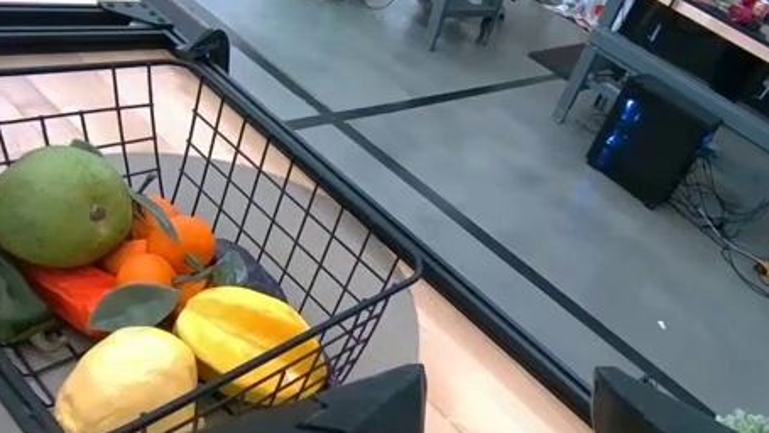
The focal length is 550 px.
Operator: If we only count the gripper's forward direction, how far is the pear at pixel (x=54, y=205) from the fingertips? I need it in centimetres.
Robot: Roughly 23.7 centimeters.
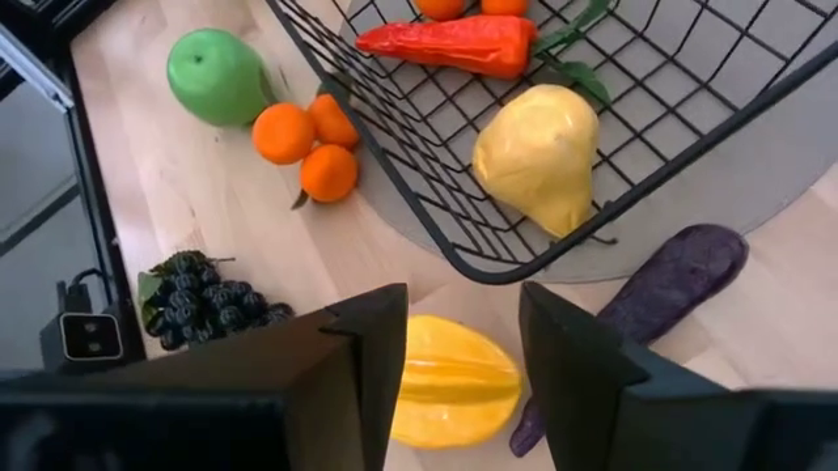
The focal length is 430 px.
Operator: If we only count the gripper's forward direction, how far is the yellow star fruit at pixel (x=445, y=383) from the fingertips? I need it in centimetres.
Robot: Roughly 7.0 centimeters.
